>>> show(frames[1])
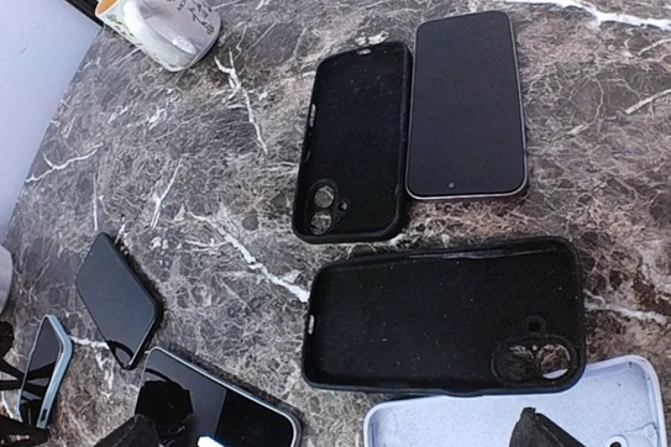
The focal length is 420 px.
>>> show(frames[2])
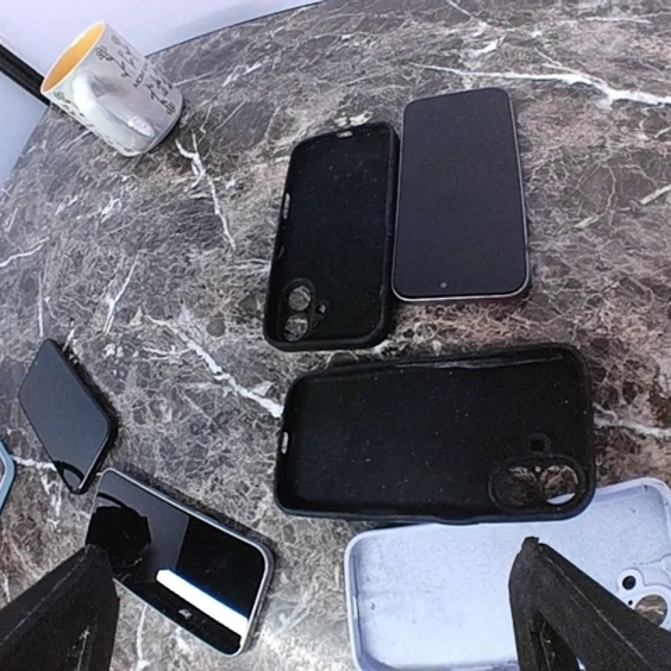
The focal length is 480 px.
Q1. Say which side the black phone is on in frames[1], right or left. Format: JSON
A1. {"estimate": "left"}

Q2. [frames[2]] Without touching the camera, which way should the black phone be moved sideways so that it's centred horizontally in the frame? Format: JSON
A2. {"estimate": "right"}

